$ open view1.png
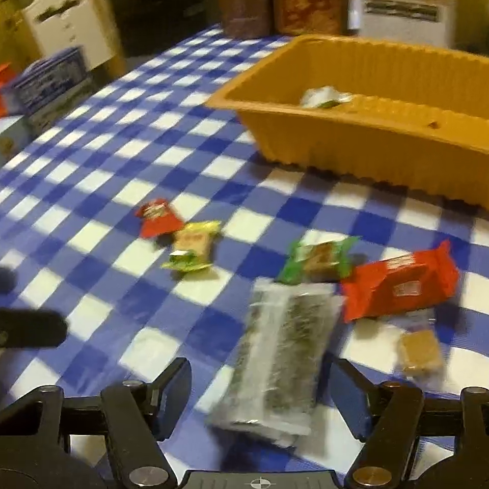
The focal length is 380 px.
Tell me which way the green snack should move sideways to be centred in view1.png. Left
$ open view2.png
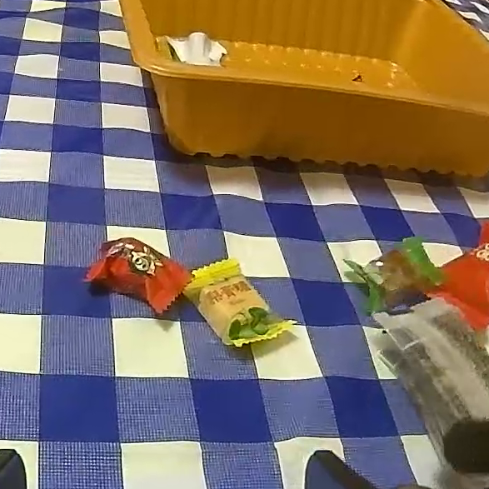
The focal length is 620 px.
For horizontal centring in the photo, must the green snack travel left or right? Left
